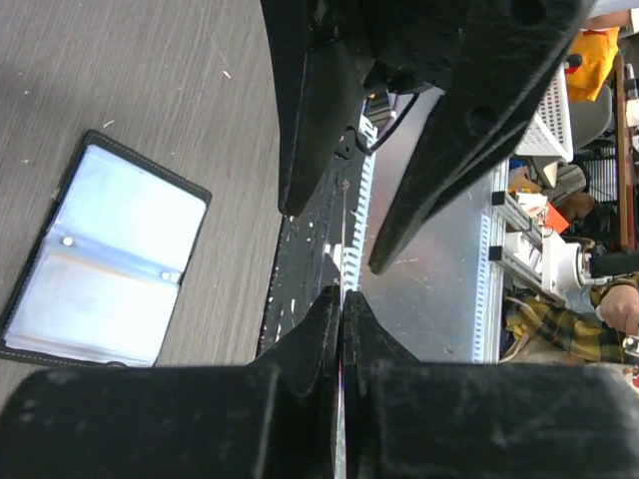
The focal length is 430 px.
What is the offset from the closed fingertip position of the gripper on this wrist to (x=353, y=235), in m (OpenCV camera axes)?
(0.036, -0.024, 0.369)

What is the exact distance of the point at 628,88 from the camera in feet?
8.283

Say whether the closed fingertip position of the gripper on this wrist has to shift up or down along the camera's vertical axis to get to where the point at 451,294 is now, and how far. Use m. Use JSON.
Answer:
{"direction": "down", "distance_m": 0.072}

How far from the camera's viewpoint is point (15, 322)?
0.879 ft

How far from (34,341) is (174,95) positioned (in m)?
0.210

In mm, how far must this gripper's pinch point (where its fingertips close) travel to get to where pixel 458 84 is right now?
77

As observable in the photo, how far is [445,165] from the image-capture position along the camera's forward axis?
12.7 cm

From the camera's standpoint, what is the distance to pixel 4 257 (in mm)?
274

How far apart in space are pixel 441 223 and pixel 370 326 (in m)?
0.612

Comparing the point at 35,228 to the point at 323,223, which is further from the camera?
the point at 323,223

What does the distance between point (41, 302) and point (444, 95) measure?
0.274 metres

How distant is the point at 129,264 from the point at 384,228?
0.235 meters

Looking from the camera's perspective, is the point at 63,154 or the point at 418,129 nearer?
the point at 63,154

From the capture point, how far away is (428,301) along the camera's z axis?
64.0 centimetres

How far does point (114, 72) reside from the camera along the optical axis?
0.329m

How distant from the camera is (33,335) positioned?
0.900 feet

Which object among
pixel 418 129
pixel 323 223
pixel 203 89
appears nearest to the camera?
pixel 203 89

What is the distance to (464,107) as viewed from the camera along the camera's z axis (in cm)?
11.3

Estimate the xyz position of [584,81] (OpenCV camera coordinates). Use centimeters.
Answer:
(88.5, -52.9, 137.5)

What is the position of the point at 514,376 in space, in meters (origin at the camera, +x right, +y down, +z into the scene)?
(0.015, 0.011, 0.032)

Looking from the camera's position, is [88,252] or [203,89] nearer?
[88,252]

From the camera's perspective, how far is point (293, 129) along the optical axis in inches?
5.97

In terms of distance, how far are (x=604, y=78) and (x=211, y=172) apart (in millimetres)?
1519

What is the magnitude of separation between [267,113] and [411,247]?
29.0 cm

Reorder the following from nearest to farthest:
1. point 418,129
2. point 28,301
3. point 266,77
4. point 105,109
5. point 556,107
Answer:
point 28,301 → point 105,109 → point 266,77 → point 418,129 → point 556,107

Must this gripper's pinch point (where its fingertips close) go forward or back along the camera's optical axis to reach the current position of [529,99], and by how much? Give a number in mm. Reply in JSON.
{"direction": "back", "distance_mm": 22}

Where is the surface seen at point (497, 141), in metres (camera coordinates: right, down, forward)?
(0.061, -0.034, 0.144)
